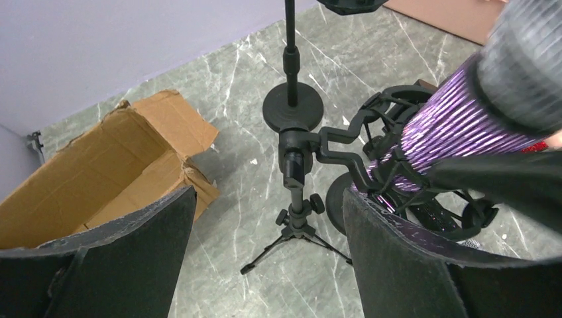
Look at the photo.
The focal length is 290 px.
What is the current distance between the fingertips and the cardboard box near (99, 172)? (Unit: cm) It measures 37.4 cm.
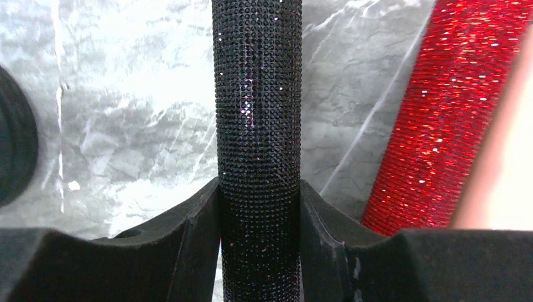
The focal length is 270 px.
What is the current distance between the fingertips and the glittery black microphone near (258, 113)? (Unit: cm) It measures 5.2 cm.
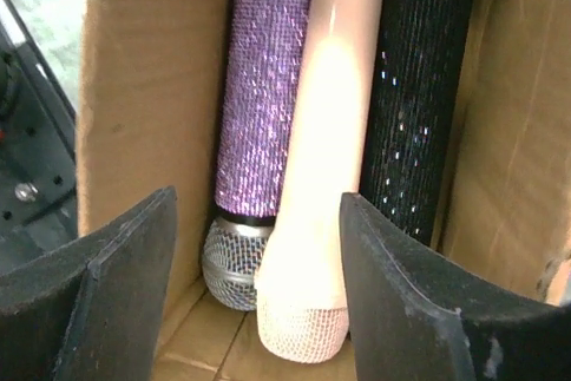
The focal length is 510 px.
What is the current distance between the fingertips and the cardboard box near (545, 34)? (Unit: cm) It measures 10.7 cm.
